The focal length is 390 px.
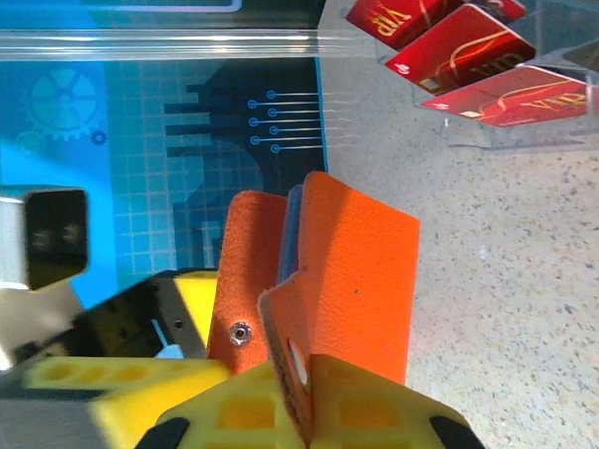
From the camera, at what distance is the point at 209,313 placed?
0.732 feet

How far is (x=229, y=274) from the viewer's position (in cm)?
13.3

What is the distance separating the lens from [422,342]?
0.358 metres

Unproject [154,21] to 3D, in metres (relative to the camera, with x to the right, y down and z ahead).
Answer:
(-0.263, -0.368, 0.703)

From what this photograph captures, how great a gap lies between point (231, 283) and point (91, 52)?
2.564 feet

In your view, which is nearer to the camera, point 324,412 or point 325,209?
point 324,412

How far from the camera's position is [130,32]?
721mm

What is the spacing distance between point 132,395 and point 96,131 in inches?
29.48

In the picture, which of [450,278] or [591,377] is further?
[450,278]

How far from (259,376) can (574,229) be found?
0.582 ft

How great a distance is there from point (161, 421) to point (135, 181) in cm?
74.2

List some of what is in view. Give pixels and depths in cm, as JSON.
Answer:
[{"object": "tray", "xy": [548, 124], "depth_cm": 19.5}, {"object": "wallet", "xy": [355, 272], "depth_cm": 13.7}]

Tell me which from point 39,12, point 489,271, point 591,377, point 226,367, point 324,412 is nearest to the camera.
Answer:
point 324,412

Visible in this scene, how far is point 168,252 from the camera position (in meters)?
0.735

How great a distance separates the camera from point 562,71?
132 millimetres

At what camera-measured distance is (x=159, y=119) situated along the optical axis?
0.750 m

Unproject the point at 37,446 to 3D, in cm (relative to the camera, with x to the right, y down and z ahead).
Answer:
(-7.1, 6.1, 10.4)

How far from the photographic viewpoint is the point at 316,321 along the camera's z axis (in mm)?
121
